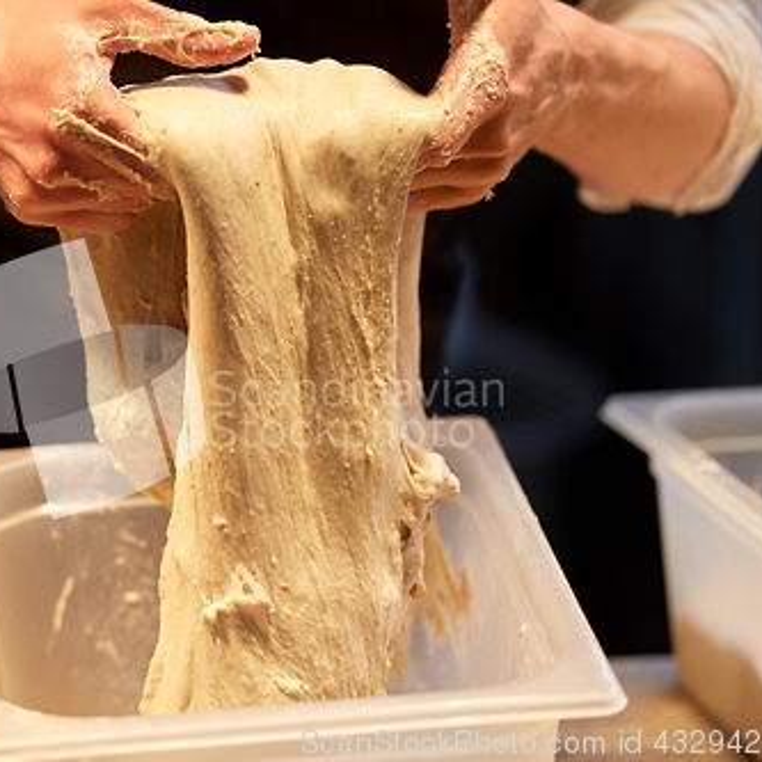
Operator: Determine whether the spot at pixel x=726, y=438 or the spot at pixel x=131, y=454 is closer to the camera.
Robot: the spot at pixel x=131, y=454
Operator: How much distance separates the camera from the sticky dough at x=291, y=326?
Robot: 23.3 in
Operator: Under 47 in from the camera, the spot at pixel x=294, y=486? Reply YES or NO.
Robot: YES
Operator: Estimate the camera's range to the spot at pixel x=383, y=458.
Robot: 23.9 in
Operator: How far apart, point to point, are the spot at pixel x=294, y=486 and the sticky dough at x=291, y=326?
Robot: 2.6 in
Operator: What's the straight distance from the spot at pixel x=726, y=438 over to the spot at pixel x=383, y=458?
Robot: 13.9 in
